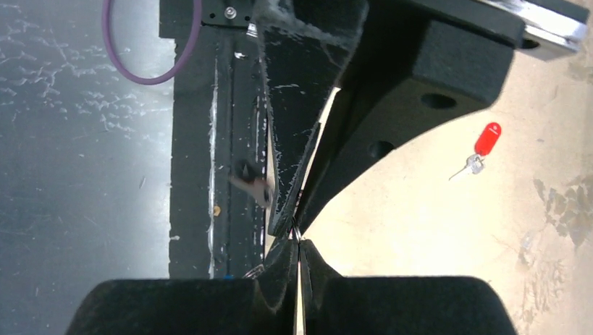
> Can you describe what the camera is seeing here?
Dark mechanical parts, likely belonging to a gripper, fill the top middle and bottom of the view. A key with a red tag lies on a pale, worn surface to the right. On the left is a scuffed grey surface with a purple loop near the top.
> Of the surface at <415, 105> and the red key at <487, 139>, is the latter farther from the camera?
yes
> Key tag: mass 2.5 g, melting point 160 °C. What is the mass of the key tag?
2.5 g
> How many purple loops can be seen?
One.
> So how far away from us is the point at <426, 231> in this picture (millimetres)?
410
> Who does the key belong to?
I can't tell from the photo.
> In this image, is the surface at <80, 234> over 660 mm away from the camera?
no
> I need the actual distance from the red key at <487, 139> to the point at <426, 231>, not the on-screen one. Use millimetres.
149
